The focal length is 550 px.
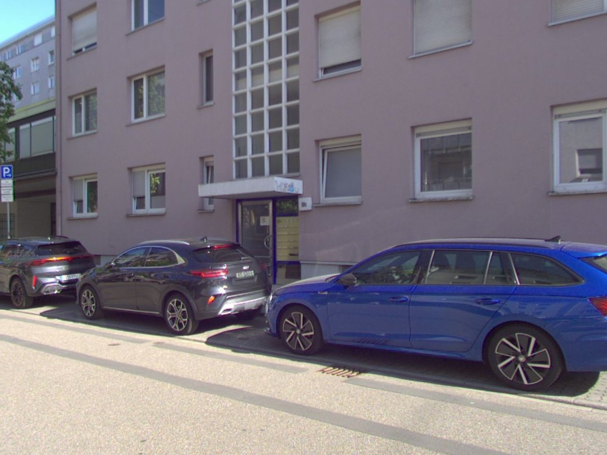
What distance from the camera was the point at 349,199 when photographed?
12.1m

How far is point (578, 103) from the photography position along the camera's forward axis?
9682 mm

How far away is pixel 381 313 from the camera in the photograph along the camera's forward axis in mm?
6520

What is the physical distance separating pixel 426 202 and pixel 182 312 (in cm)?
517

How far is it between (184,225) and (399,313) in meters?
9.44

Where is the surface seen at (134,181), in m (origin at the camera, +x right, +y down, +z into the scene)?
(-5.22, -1.40, 16.30)

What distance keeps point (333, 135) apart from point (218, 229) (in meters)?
3.95

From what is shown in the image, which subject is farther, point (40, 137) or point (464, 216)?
point (40, 137)

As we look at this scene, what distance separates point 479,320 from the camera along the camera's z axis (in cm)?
589

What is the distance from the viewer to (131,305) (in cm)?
936

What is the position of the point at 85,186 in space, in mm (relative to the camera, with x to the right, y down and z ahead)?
(-7469, -1378, 17886)

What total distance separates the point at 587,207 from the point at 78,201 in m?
15.0

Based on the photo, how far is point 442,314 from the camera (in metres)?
6.13

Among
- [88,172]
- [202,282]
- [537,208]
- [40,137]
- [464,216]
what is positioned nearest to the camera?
[202,282]

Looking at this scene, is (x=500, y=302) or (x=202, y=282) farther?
(x=202, y=282)

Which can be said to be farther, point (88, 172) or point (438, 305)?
point (88, 172)

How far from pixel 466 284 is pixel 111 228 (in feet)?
42.9

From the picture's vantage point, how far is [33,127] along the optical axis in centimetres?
2346

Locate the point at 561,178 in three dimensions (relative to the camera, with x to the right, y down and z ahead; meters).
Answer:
(4.29, -0.81, 9.88)

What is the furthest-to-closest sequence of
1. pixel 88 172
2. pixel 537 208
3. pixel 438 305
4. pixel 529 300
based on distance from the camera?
pixel 88 172 > pixel 537 208 > pixel 438 305 > pixel 529 300

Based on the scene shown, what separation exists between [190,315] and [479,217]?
5.49 metres

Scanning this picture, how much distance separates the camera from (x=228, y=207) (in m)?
13.8

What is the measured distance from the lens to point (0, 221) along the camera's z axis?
2596 cm
